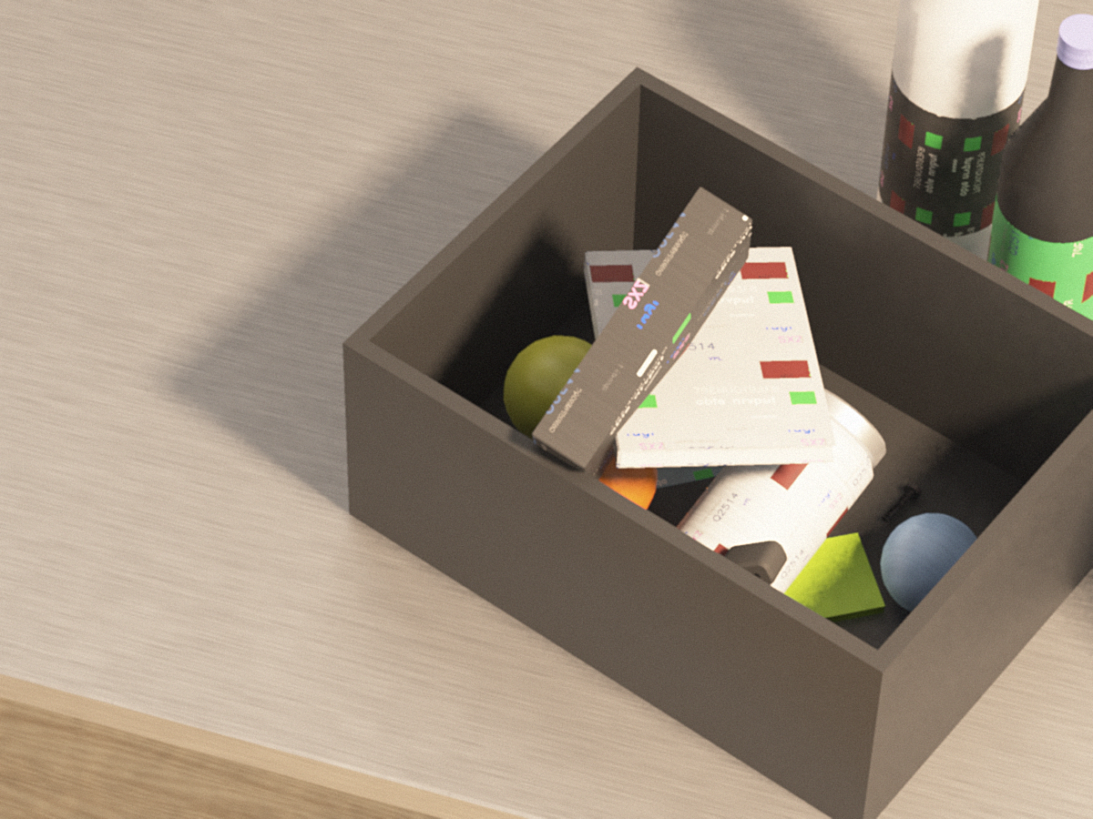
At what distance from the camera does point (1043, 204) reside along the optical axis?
250.7 cm

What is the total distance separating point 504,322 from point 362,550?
176 millimetres

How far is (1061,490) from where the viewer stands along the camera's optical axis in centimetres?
240.8

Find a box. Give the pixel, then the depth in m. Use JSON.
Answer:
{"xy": [647, 333], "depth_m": 2.385}

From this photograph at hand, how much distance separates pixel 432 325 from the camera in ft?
8.232

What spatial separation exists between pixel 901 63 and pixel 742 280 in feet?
0.616

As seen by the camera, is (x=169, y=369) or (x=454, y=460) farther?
(x=169, y=369)

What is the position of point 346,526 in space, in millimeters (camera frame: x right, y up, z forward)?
(-128, -75, 2569)

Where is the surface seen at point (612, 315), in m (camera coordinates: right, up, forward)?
(0.041, 0.059, 2.498)

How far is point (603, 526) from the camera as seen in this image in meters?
2.386

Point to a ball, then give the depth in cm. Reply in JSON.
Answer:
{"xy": [922, 555], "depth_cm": 248.2}

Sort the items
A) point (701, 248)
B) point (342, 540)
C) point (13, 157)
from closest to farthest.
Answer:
point (701, 248)
point (342, 540)
point (13, 157)

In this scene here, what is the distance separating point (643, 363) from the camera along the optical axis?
2.382m

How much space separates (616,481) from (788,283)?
0.548ft

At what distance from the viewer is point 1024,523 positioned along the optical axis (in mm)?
2378

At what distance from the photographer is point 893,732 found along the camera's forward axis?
2.371m

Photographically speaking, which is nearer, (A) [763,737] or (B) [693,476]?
(A) [763,737]

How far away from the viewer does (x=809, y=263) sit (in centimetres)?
259.3

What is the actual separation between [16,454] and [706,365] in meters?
0.467
